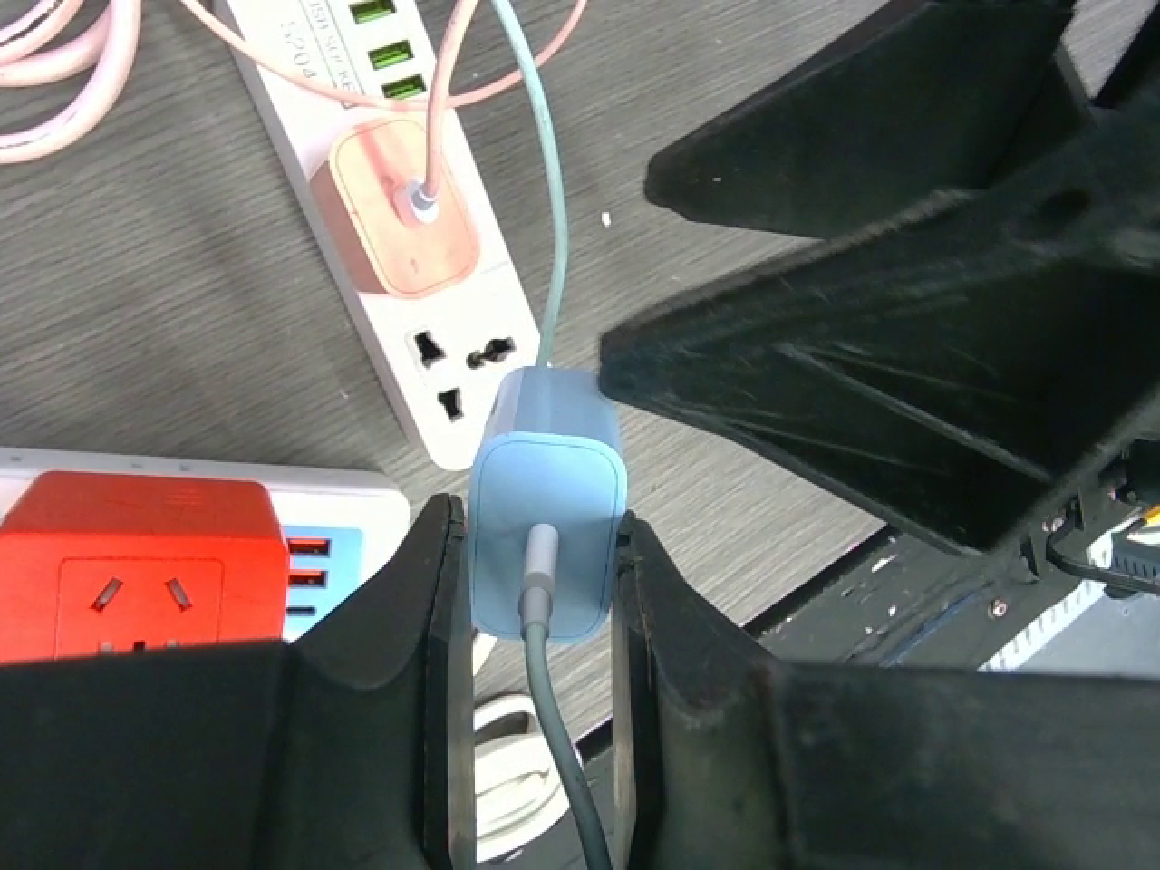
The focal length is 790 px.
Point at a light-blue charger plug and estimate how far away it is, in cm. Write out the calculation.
Location: (550, 472)
Opposite edges: (468, 498), (623, 509)
Apparent size = sqrt((623 - 468)^2 + (509 - 498)^2) = 155 px
Physical size ≈ 2.7 cm
Depth = focal length * physical size / apparent size = 790 * 2.7 / 155 = 13.8 cm
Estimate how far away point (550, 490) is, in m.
0.135
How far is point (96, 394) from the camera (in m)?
0.232
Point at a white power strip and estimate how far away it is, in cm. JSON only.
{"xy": [437, 318], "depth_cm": 24.1}
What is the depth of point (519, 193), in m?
0.276
